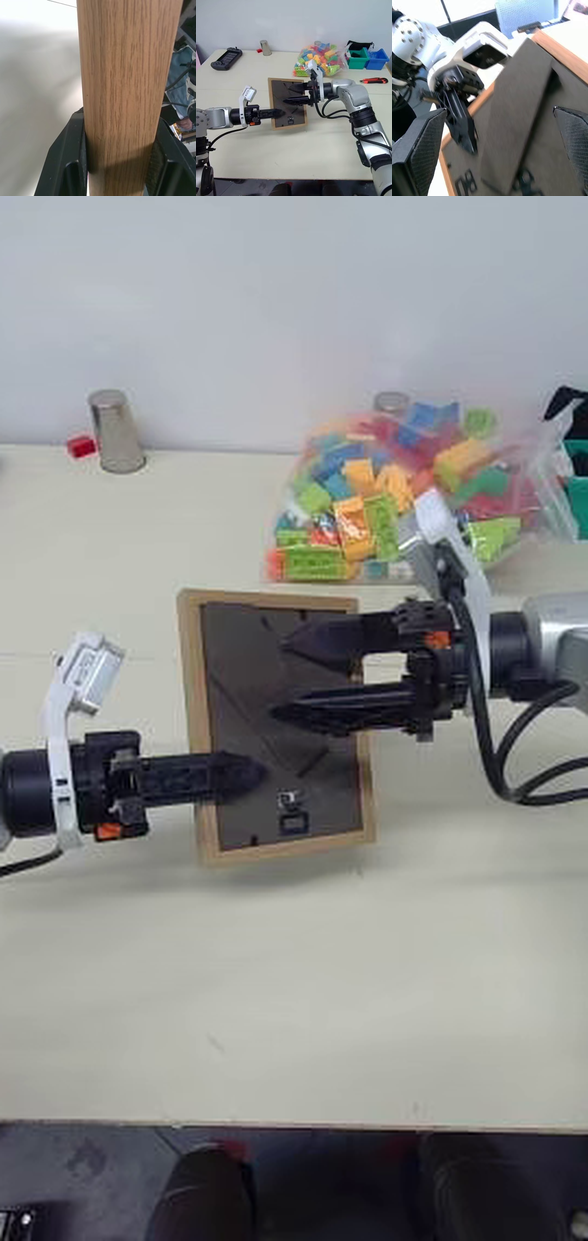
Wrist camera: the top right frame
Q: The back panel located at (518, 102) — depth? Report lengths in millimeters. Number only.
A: 136
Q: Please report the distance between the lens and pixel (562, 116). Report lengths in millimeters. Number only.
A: 97
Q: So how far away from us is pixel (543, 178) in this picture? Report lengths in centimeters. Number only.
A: 12.2
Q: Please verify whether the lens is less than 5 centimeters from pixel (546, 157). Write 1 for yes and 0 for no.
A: 0
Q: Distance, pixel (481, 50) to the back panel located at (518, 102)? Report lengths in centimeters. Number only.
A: 8.0
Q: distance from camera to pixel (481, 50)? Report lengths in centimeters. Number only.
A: 18.1
